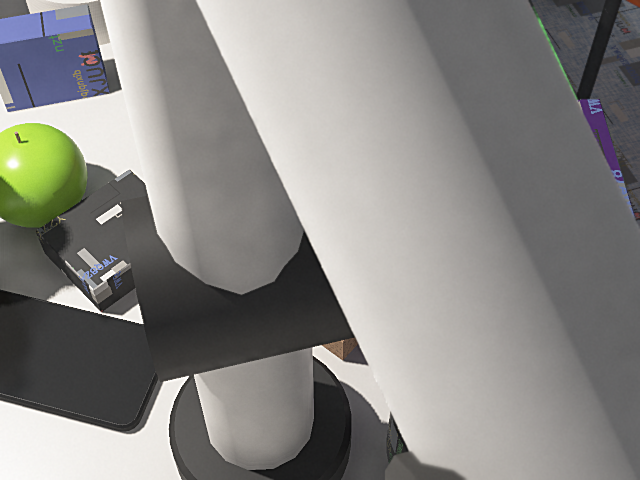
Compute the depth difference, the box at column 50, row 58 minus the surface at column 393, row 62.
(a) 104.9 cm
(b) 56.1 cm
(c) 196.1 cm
b
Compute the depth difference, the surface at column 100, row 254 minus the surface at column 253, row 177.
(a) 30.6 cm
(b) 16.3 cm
a
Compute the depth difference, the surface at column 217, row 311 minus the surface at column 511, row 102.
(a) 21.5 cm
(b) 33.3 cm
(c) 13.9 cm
a
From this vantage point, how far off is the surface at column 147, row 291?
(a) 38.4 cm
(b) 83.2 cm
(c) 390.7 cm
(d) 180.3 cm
a
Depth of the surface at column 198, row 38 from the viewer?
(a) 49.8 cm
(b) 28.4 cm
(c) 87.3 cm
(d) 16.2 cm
b
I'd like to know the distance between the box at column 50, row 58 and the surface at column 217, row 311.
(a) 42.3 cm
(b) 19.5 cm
a
